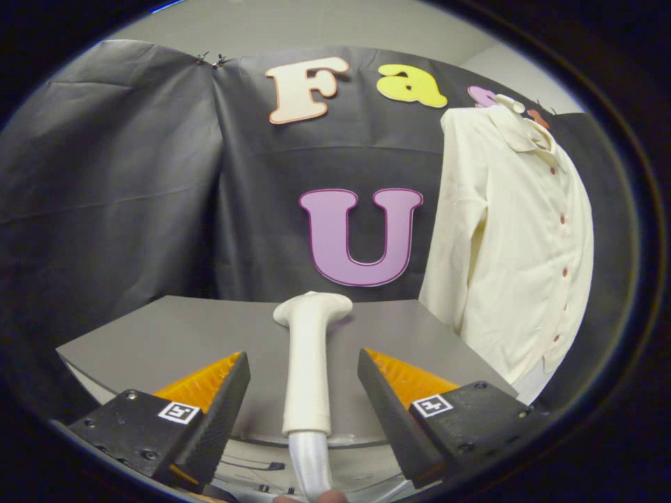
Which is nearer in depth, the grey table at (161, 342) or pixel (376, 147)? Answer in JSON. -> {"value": "grey table at (161, 342)"}
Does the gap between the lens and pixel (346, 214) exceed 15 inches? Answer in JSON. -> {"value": true}
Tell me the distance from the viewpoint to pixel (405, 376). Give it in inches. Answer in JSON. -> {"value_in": 4.1}
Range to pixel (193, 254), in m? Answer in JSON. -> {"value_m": 0.470}
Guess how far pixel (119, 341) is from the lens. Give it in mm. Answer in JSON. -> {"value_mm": 171}
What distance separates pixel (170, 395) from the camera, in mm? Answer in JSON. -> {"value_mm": 66}
